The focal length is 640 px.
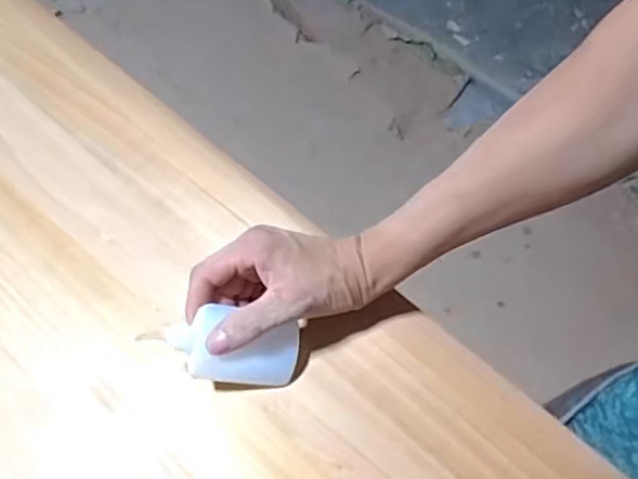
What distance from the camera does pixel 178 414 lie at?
438 mm

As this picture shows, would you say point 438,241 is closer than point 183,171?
Yes

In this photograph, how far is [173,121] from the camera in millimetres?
554

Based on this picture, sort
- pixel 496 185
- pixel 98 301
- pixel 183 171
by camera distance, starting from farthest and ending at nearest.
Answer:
pixel 183 171 > pixel 98 301 > pixel 496 185

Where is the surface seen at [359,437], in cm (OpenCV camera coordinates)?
(2.7, 13.3, 43.4)

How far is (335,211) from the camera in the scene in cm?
147.0

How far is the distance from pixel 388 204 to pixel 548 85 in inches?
44.50

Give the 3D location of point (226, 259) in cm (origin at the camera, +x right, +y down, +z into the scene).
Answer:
(-6.1, 1.3, 42.3)

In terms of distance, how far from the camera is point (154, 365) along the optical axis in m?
0.46

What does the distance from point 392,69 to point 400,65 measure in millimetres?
32

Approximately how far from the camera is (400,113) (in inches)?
58.45

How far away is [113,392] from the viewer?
44.8 centimetres

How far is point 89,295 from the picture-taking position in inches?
18.91

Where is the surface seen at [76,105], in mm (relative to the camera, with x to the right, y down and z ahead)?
(-212, -117, 561)

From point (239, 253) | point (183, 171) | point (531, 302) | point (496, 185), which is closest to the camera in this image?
point (496, 185)

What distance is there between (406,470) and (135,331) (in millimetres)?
214

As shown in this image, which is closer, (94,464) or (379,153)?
(94,464)

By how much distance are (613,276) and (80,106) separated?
1215mm

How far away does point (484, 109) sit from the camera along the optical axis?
4.936 feet

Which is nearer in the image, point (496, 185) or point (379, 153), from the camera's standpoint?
point (496, 185)

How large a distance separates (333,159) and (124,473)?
1093 millimetres

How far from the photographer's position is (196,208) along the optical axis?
51.3 cm

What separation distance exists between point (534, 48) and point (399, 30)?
368mm
